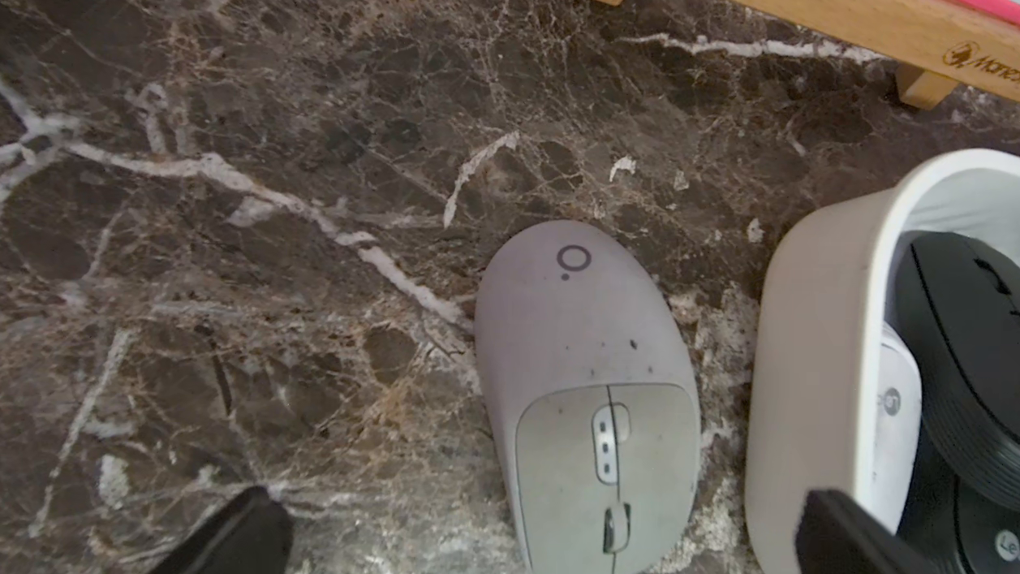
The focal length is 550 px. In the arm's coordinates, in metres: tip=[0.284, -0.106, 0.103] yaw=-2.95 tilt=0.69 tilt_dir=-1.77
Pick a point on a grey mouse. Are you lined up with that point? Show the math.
Grey mouse: at (591, 397)
Where the gripper would land if it went straight down: (461, 417)
Error right in the image ≈ 0.031 m
Error up in the image ≈ 0.010 m
Image right, in the arm's axes = (cos(yaw), sin(yaw)) = (cos(-2.95), sin(-2.95)) = (-0.982, -0.190)
Image up, in the arm's axes = (-sin(yaw), cos(yaw)) = (0.190, -0.982)
Move = error right × image right + error up × image up = 0.031 × (-0.982, -0.190) + 0.010 × (0.190, -0.982) = (-0.029, -0.016) m
New position = tip + move = (0.284, -0.106) + (-0.029, -0.016) = (0.255, -0.122) m
Distance to move = √((-0.029)² + (-0.016)²) = 0.033 m
Lined up (within 0.02 m)? 0.033 ≥ 0.02, so no
